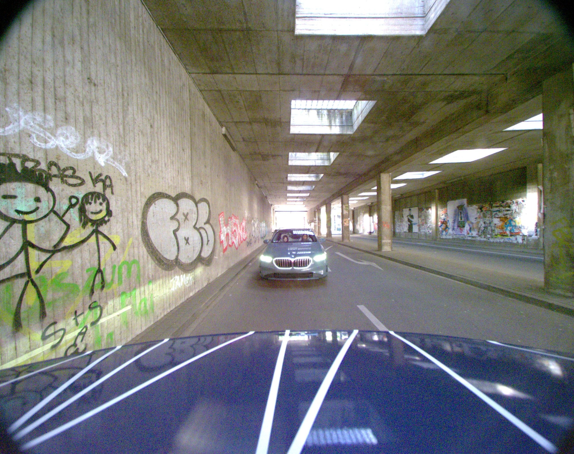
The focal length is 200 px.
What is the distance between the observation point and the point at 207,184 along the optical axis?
5.51 metres

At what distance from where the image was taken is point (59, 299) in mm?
1894

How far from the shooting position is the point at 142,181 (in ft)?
9.96

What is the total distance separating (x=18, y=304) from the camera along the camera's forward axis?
1606 millimetres

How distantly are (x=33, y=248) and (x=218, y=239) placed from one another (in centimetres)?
466

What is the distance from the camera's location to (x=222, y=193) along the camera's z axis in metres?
6.80

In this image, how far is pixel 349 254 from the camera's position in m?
11.5

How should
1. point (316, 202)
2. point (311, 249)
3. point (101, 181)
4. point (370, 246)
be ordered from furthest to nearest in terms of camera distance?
1. point (316, 202)
2. point (370, 246)
3. point (311, 249)
4. point (101, 181)

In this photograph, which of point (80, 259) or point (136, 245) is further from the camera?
point (136, 245)

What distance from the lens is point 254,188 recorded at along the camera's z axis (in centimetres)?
1387

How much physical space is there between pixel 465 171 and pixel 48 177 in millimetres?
17610

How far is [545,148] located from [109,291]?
751cm

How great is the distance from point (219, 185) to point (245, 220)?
431 centimetres

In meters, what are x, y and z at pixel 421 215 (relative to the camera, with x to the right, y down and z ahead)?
(13.23, -1.37, 19.99)

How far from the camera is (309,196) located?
71.4 ft

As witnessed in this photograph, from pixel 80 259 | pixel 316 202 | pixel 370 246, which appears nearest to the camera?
pixel 80 259

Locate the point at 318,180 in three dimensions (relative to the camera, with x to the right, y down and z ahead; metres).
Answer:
(2.26, -3.60, 14.78)

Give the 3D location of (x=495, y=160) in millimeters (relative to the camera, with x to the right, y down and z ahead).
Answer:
(10816, -3604, 10537)

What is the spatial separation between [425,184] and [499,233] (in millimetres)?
6329

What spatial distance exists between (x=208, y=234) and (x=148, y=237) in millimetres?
2395

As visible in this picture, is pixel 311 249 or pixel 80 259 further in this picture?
pixel 311 249

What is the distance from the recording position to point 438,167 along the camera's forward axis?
460 inches

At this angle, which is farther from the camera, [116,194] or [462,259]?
[462,259]
